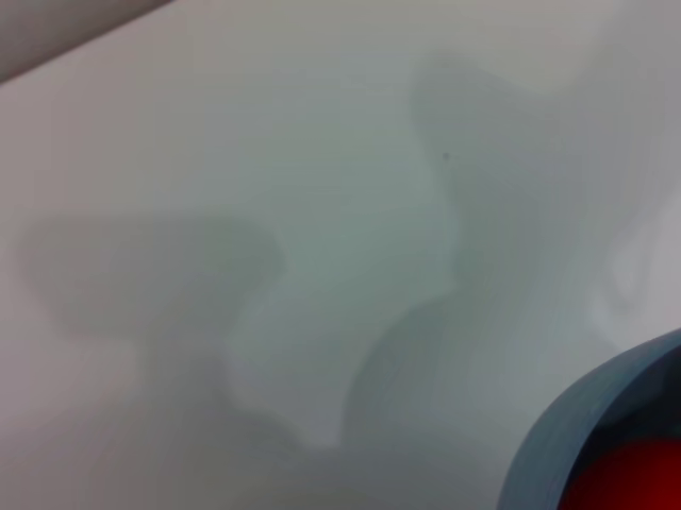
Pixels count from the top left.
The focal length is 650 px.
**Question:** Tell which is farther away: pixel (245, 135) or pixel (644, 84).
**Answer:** pixel (644, 84)

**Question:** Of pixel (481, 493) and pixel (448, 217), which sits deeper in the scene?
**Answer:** pixel (448, 217)

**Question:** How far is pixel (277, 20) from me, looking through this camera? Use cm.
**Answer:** 31.9

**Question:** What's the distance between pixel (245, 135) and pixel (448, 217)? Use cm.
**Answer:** 9.9

